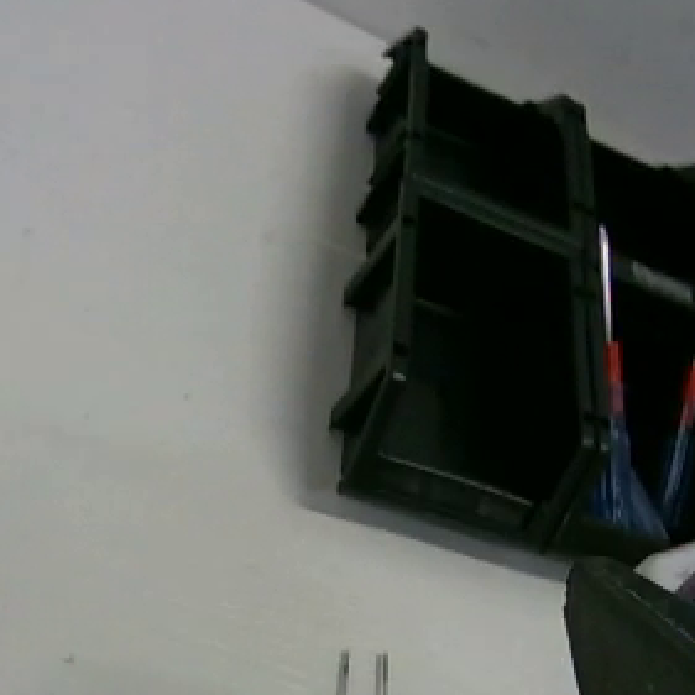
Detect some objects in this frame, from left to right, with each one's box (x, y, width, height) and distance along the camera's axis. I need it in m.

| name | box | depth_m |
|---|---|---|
| black plastic storage bin | [331, 190, 270, 354] | 0.576 |
| black plastic storage bin | [366, 30, 223, 205] | 0.647 |

